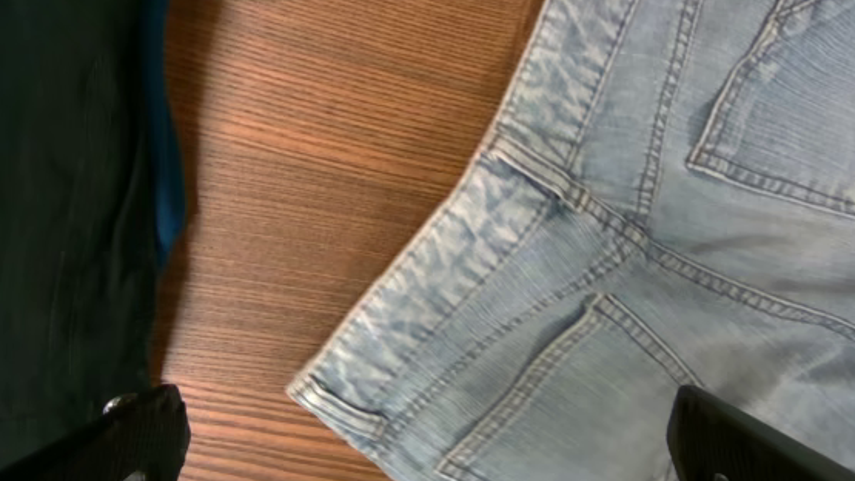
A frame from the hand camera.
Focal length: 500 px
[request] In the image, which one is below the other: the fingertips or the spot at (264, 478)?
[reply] the spot at (264, 478)
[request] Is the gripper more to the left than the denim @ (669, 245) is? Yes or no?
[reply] yes
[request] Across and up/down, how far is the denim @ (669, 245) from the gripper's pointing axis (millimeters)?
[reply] 127 to the right / 50 down
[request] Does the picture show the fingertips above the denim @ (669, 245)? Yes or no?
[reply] no
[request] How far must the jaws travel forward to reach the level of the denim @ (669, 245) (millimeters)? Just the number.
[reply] 166
